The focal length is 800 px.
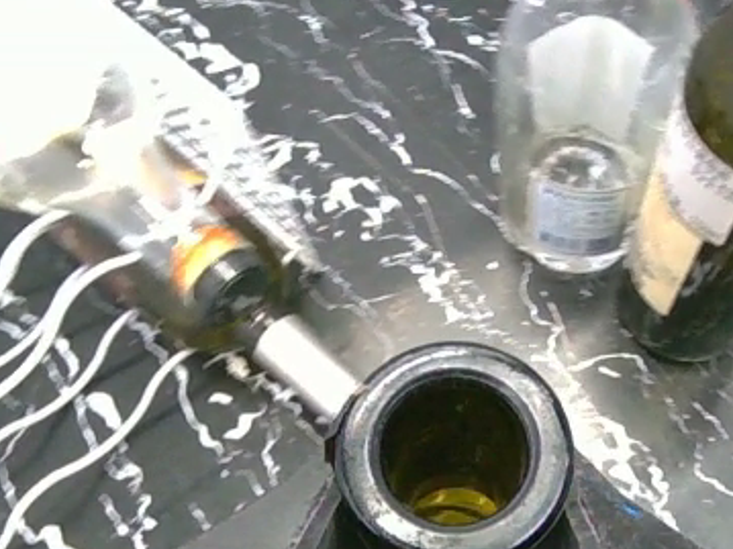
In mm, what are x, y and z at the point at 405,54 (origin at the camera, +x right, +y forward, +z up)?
(26, 528, 141)

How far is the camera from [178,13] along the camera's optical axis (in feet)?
1.875

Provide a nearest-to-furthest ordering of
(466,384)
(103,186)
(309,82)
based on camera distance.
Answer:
1. (466,384)
2. (103,186)
3. (309,82)

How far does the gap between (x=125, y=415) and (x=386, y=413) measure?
375mm

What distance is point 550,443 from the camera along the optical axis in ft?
0.312

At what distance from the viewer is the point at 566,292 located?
1.433 ft

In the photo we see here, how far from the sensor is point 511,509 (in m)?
0.095

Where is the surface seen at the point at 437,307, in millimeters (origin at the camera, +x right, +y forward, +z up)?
(40, 445, -18)

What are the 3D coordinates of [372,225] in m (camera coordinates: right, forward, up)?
(0.005, 0.475, 0.028)

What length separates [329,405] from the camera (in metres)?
0.378

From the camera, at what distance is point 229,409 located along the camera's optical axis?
0.438m

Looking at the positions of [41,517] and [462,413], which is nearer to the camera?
[462,413]

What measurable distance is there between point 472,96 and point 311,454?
0.791 ft

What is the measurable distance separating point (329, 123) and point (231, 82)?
0.244 ft

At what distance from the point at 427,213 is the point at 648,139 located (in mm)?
165

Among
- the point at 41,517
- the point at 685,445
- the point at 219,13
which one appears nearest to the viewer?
the point at 685,445

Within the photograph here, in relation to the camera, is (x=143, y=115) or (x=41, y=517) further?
(x=41, y=517)

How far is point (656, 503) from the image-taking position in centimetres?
37.9

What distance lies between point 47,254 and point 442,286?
0.234m

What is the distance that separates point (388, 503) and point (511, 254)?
0.368 metres

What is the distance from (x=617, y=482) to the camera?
38.6 centimetres

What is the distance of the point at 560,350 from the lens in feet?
1.387

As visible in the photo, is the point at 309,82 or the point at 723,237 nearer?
the point at 723,237
